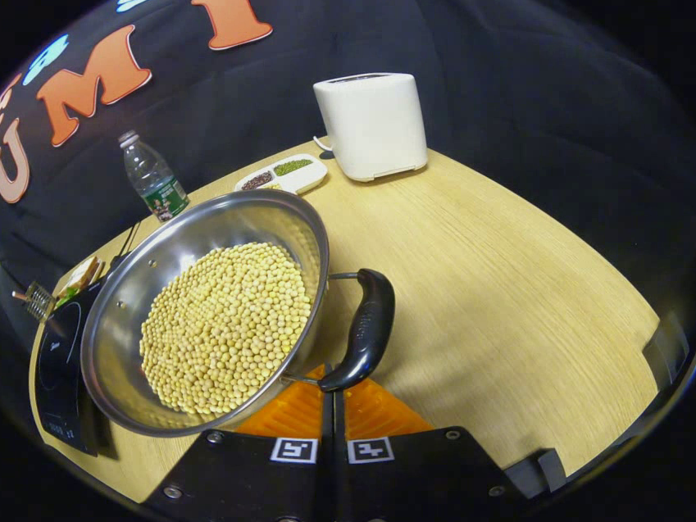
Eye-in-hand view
the surface at (137, 232) farther than the surface at (297, 174) by:
3.2 inches
the surface at (313, 149) depth estimate:
20.1 inches
more distant of the surface at (161, 106) / the surface at (470, 205):
the surface at (161, 106)
spatial distance the surface at (137, 232) to the surface at (488, 275):
26.4 inches
far object the surface at (488, 275) vs the surface at (502, 124):
the surface at (502, 124)
the surface at (470, 205)–the surface at (502, 124) distance:
18.2 inches
